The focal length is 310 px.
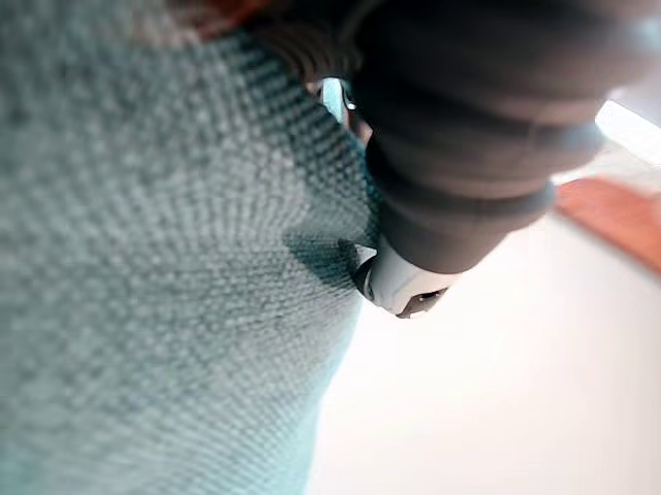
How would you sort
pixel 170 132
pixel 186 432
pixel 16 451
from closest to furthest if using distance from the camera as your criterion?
pixel 170 132 < pixel 16 451 < pixel 186 432

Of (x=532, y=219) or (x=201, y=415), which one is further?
(x=201, y=415)

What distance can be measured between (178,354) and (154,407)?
0.157 ft

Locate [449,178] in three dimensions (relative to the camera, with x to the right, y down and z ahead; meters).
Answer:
(0.023, -0.016, 0.065)

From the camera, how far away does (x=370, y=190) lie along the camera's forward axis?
0.090 meters

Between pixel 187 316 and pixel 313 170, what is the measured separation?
48mm

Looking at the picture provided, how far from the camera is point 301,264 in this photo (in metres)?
0.096

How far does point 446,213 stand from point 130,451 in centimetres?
11.4

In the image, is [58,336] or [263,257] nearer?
[58,336]

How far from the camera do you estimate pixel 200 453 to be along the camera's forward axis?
127 millimetres

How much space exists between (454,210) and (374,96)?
0.030 metres

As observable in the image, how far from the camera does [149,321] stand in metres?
0.092

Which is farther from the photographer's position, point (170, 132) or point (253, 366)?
point (253, 366)

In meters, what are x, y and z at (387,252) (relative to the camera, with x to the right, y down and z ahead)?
(0.014, -0.001, 0.092)

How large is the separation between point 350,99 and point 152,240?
5.0 centimetres

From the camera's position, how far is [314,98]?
74mm

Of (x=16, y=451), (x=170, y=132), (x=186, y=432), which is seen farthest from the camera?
(x=186, y=432)

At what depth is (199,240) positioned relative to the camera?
0.227ft

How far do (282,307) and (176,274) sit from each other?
3.4cm

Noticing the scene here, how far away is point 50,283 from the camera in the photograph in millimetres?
71

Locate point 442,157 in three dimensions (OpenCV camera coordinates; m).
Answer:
(0.020, -0.019, 0.061)

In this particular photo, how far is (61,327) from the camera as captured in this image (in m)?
0.071

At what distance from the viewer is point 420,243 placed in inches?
3.32
